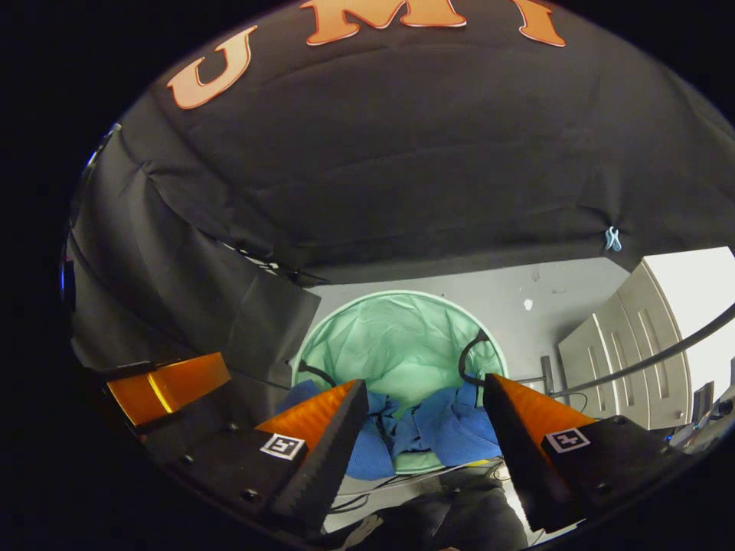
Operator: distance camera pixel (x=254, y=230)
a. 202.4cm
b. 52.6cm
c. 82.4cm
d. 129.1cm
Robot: c
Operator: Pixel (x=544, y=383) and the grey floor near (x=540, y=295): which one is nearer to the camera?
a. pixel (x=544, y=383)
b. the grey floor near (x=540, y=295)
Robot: a
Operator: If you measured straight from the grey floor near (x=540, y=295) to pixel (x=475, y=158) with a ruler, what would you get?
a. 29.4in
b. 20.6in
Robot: a
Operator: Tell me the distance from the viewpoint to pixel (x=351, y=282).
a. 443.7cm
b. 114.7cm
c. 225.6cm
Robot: b
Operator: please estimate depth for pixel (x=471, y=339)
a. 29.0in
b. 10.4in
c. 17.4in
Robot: c
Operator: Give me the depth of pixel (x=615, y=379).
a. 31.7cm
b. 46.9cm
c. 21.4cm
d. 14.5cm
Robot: c
